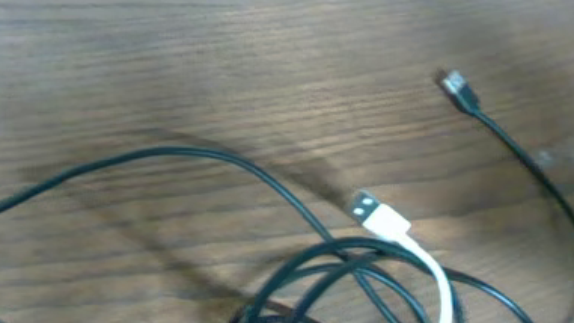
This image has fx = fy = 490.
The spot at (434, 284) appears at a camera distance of 29.8 centimetres.
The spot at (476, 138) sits 34.8 centimetres from the camera.
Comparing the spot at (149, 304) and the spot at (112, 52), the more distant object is the spot at (112, 52).
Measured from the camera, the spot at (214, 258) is 26.3 centimetres away.
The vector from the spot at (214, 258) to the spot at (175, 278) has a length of 2.4 centimetres.
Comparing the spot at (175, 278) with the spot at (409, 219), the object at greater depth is the spot at (409, 219).
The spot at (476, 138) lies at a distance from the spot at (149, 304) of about 24.4 centimetres.
